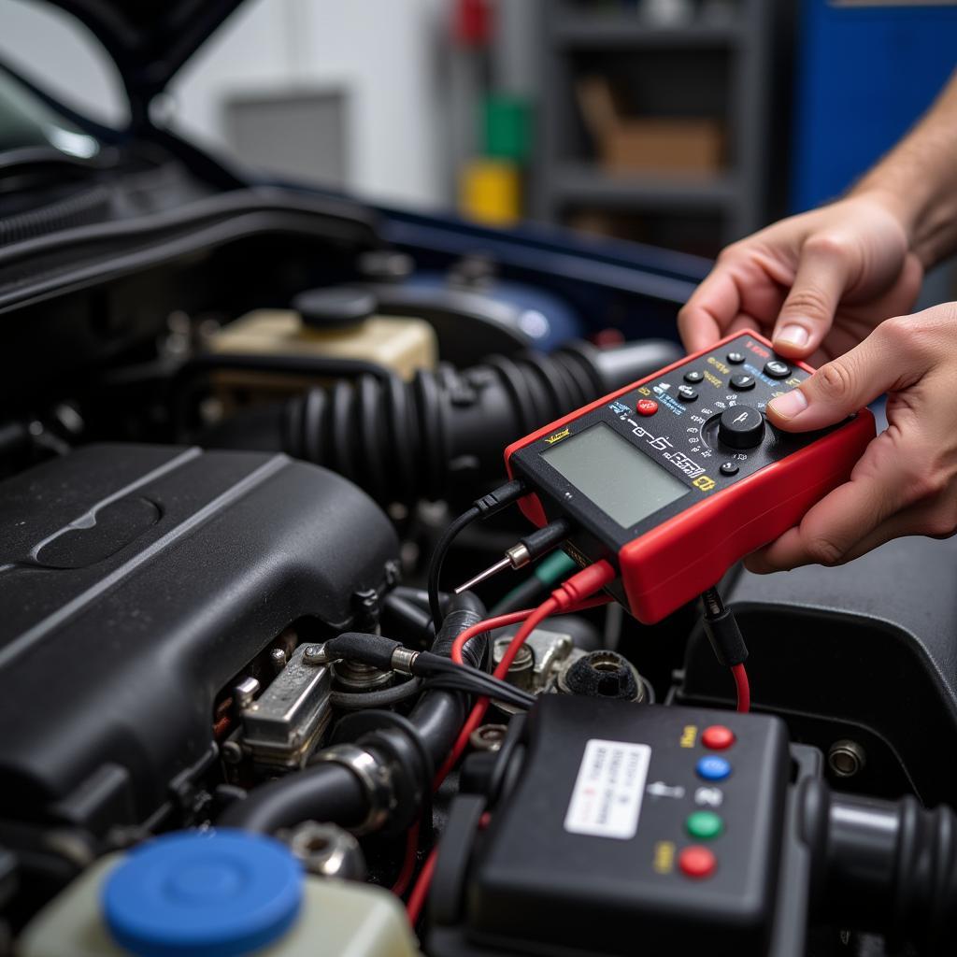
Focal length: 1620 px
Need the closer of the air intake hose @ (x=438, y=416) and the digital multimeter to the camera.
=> The digital multimeter.
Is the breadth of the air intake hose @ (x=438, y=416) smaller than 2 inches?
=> No.
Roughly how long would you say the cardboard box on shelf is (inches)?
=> About 11.9 inches.
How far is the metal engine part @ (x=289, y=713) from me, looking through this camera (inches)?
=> About 29.8 inches.
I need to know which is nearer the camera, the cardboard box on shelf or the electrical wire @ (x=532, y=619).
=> The electrical wire.
